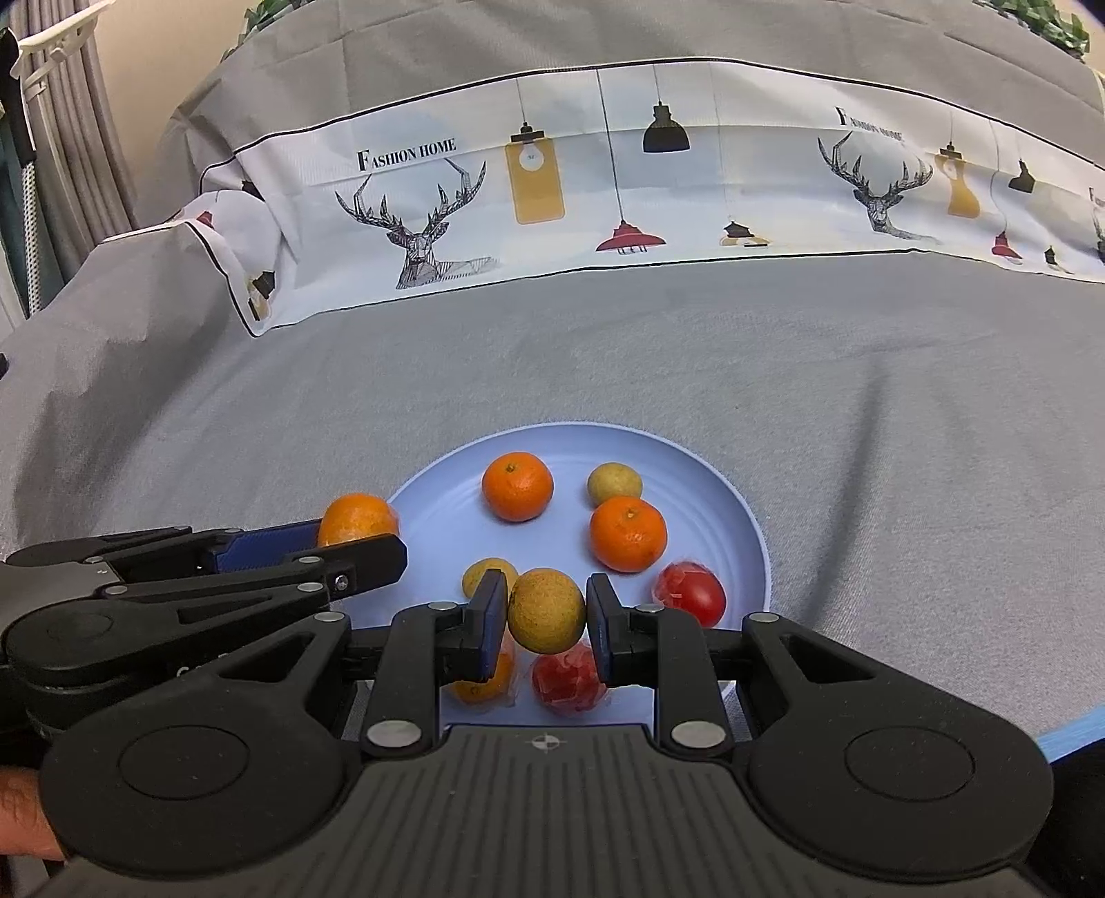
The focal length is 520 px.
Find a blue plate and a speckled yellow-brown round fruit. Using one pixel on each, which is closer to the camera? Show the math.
Blue plate: at (447, 525), depth ≈ 28.7 cm
Speckled yellow-brown round fruit: at (546, 612), depth ≈ 12.6 cm
Compare the depths: 12.6 < 28.7
Closer: speckled yellow-brown round fruit
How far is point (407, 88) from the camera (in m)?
0.510
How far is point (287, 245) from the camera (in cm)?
58.2
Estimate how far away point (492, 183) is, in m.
0.577
